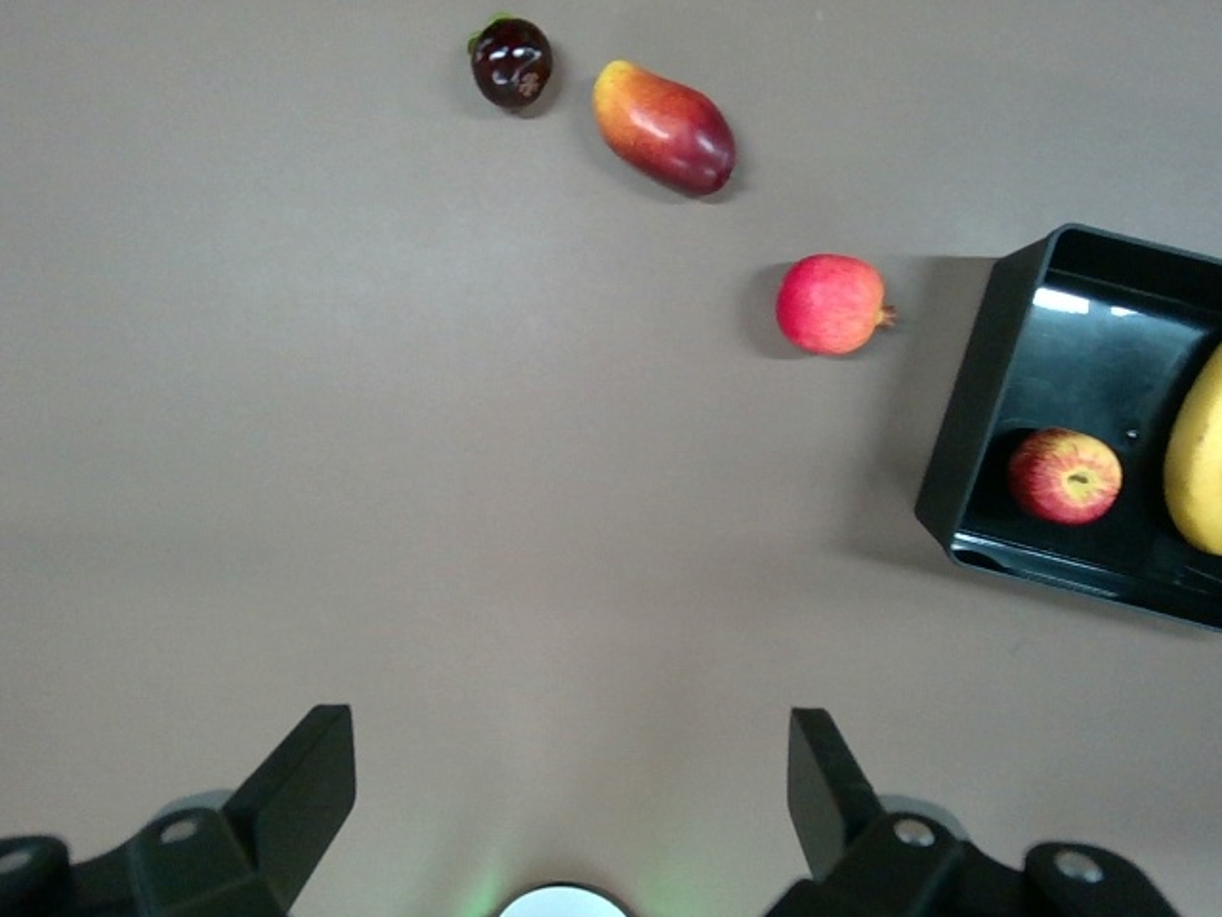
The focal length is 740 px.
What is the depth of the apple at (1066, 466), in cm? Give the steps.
Real size ≈ 6.9 cm
Opposite edges: (1049, 521), (1078, 432)
Apparent size = √((1078 − 1049)² + (521 − 432)²) = 94 px
Depth = focal length × real size ÷ apparent size = 740 × 6.9 ÷ 94 = 54.3 cm
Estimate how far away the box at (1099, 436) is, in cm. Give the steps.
Real size ≈ 27.3 cm
Opposite edges: (1063, 586), (1147, 243)
Apparent size = √((1147 − 1063)² + (586 − 243)²) = 353 px
Depth = focal length × real size ÷ apparent size = 740 × 27.3 ÷ 353 = 57.2 cm
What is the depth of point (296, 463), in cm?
64.4
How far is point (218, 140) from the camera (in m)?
0.601
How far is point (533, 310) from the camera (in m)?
0.609
